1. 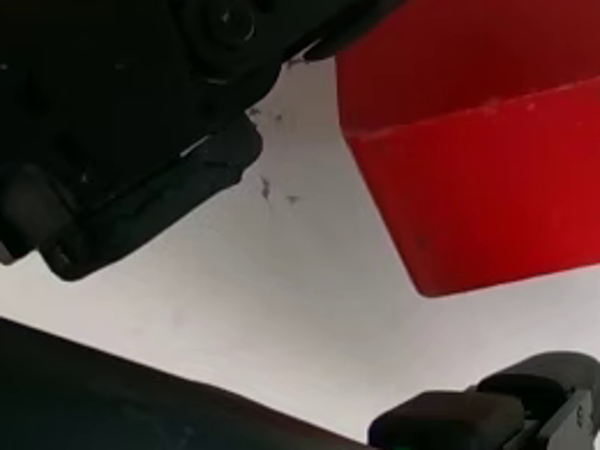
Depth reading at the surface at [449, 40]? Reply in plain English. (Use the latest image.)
The camera sees the surface at [449, 40] at a depth of 5.6 in.
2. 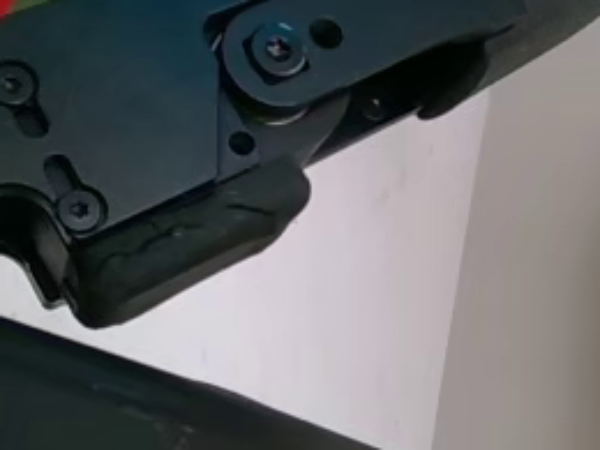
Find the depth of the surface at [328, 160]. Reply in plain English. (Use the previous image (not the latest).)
Relative to the camera, the surface at [328, 160] sits at a depth of 8.4 in.
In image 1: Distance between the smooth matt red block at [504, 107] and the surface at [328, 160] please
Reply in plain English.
The smooth matt red block at [504, 107] and the surface at [328, 160] sit about 3.4 in from each other.
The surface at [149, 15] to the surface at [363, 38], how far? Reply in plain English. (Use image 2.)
As the crow flies, the surface at [149, 15] to the surface at [363, 38] is 0.8 in.
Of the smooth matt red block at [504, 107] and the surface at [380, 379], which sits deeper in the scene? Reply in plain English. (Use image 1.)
Comparing how far the smooth matt red block at [504, 107] and the surface at [380, 379] are from the camera, the farther is the surface at [380, 379].
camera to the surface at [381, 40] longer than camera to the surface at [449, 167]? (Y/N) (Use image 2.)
N
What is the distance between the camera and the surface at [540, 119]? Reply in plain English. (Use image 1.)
The surface at [540, 119] has a depth from the camera of 5.2 in.
